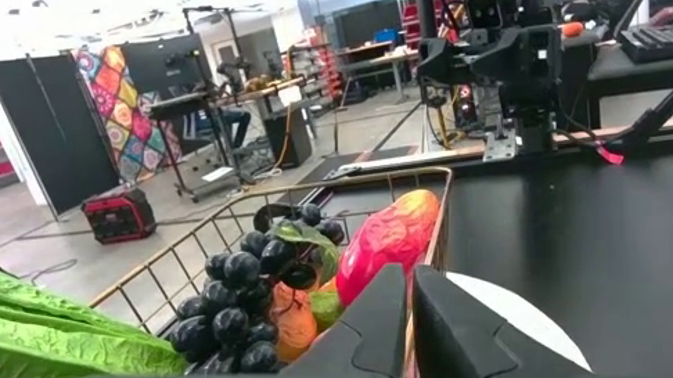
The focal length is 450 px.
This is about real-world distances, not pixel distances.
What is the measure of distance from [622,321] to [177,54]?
434.2 cm

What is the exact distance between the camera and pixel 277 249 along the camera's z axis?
295 millimetres

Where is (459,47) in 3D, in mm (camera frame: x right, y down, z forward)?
(145, -166, 525)

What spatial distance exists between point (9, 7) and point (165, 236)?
127.61 inches

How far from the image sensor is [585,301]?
304 mm

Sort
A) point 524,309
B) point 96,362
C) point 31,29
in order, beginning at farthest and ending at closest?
point 31,29 → point 524,309 → point 96,362

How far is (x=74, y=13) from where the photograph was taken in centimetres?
482.7

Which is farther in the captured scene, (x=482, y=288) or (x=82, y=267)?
(x=82, y=267)

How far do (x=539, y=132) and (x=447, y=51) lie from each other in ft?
0.51

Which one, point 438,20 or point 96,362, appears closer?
point 96,362

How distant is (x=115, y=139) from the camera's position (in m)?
4.41

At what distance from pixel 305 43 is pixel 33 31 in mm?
2689

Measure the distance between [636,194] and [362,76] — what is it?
4643 millimetres

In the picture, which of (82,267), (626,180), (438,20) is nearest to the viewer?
(626,180)

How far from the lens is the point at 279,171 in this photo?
12.288 feet

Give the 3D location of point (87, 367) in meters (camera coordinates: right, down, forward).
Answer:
(-0.114, 0.082, 0.210)

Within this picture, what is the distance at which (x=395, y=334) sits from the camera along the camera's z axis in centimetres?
6.8

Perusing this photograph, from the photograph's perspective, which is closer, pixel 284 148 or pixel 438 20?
pixel 438 20

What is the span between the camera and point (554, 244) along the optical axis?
0.37 meters

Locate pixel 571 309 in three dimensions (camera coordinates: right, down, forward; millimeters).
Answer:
(165, 85, 300)

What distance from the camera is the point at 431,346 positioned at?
8.1 cm

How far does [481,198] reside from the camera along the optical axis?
1.585 feet

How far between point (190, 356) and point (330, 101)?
4.69 m
